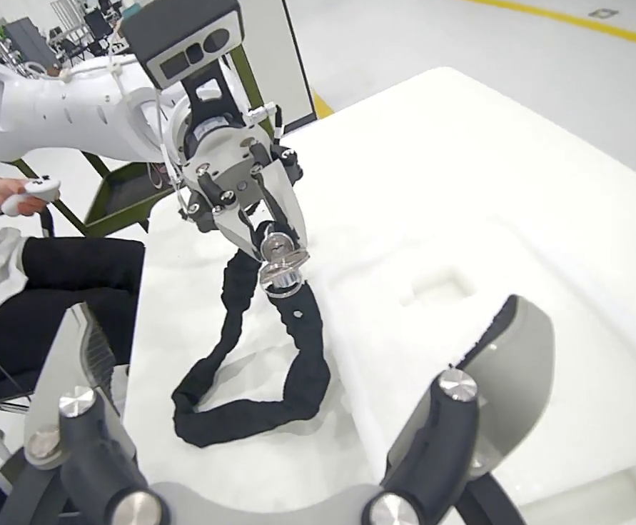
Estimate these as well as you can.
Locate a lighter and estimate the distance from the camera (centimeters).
Not visible
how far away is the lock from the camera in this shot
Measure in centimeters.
24.3 centimeters
